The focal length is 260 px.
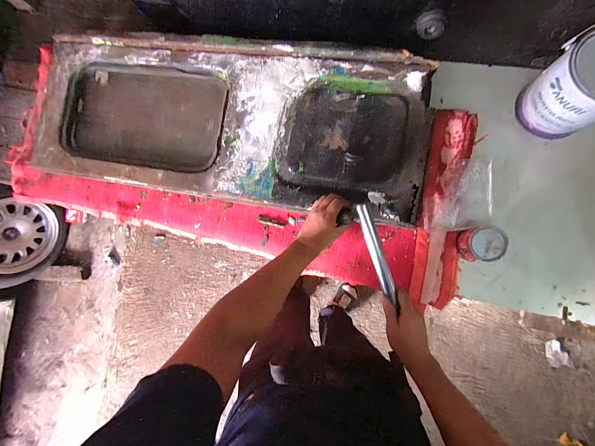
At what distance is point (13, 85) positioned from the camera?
0.836 meters

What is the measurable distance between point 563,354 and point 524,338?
0.154m

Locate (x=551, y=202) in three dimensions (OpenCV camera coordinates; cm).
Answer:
(57.5, -4.6, 59.3)

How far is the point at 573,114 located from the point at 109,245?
1.993 meters

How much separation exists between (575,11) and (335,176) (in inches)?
20.66

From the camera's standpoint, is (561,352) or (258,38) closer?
(258,38)

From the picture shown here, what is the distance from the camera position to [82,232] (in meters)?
1.574

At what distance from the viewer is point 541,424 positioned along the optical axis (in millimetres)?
1168

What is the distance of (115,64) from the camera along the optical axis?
68.8 centimetres

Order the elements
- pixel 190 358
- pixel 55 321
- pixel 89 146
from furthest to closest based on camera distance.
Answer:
pixel 55 321
pixel 89 146
pixel 190 358

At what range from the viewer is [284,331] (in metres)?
1.122

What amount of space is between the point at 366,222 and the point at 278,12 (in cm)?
50.4

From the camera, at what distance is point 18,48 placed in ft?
2.858

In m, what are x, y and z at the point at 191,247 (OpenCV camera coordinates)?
(-0.559, 0.132, 1.387)

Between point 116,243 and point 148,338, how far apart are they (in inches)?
22.56

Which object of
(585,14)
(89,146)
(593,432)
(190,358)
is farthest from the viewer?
(593,432)

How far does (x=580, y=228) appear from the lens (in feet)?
1.885

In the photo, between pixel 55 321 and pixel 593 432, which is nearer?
pixel 593 432

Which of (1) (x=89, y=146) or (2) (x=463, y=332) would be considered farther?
(2) (x=463, y=332)

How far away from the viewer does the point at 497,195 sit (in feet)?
2.044

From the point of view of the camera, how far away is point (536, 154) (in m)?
0.605

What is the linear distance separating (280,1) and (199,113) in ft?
0.998

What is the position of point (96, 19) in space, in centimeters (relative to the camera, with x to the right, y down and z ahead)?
(-61.1, -61.9, 79.5)
